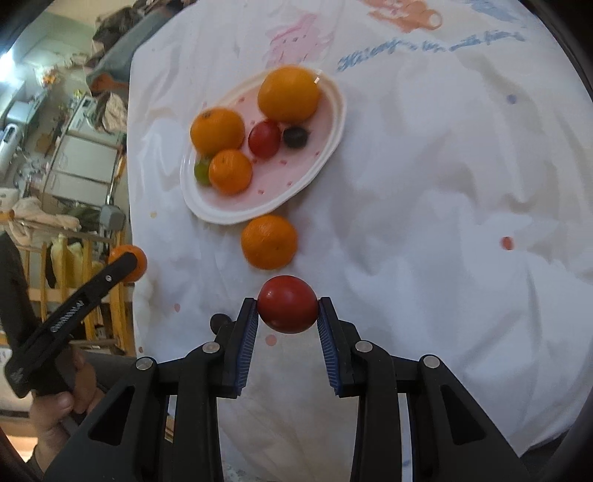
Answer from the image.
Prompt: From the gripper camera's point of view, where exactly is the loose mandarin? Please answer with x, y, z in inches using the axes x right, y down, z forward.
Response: [-0.5, -0.2, 6.8]

